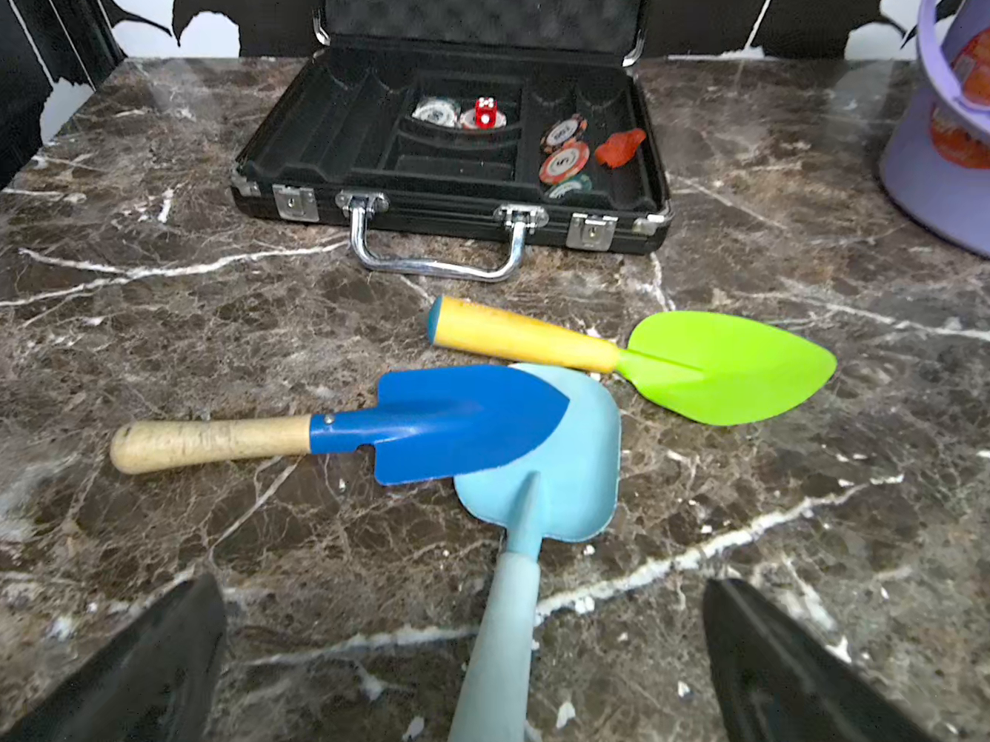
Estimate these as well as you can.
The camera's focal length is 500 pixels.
Q1. If the photo were rotated a quarter turn clockwise, would the green shovel near (722, 368) end up nearer the bottom or top?
A1. Bottom

Q2. If this photo were rotated 90 degrees clockwise, would the light-blue shovel near (546, 455) be above or below the green shovel near (722, 368)?
A2. Above

